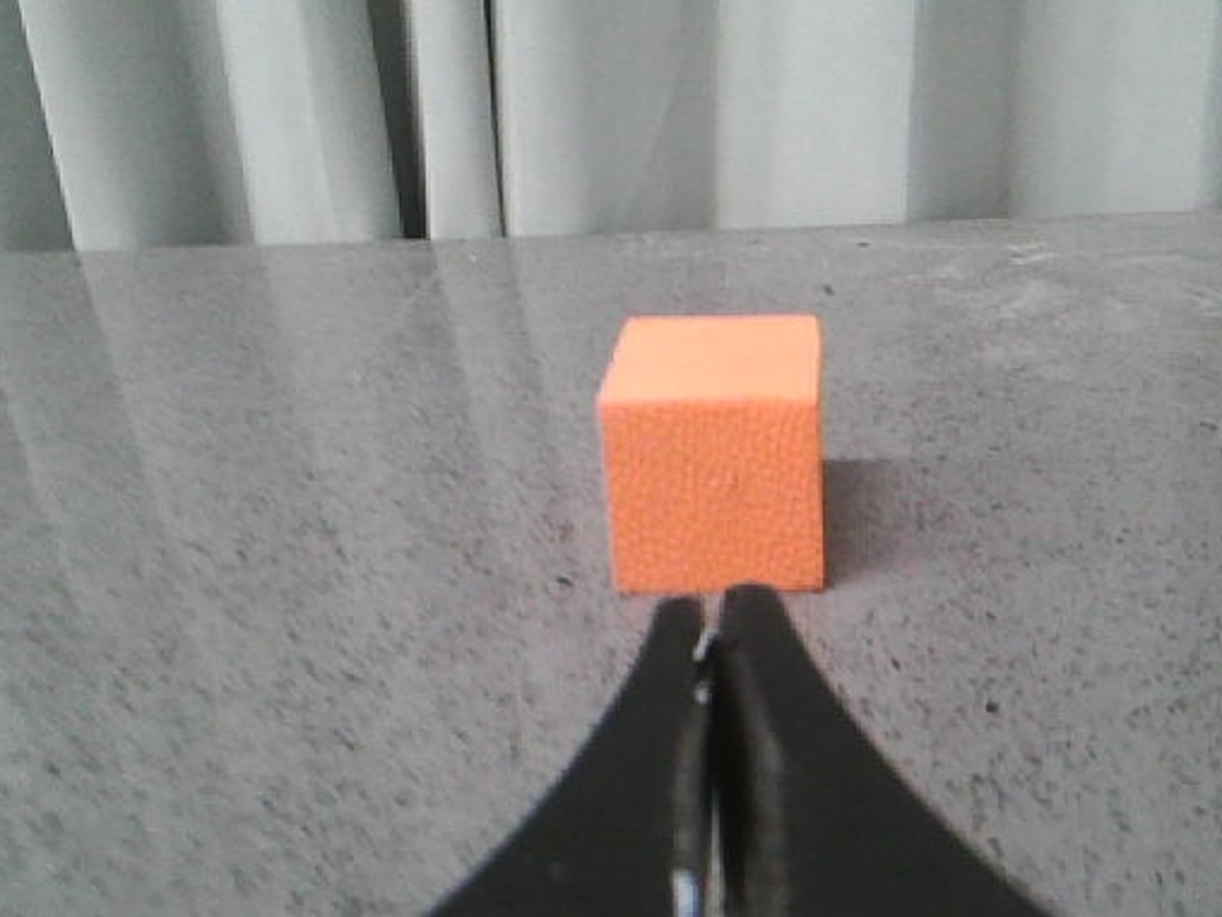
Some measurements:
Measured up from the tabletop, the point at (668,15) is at 11.8 cm.
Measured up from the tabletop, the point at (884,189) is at 1.9 cm.
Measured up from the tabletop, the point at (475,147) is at 5.3 cm.
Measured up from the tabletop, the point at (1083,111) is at 5.7 cm.
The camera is 18.5 cm above the tabletop.
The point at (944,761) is 0.0 cm above the tabletop.
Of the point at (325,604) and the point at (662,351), the point at (325,604) is lower.
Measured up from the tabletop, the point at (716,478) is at 3.6 cm.
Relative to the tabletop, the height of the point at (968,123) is 5.2 cm.
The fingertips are 11.2 cm off the tabletop.
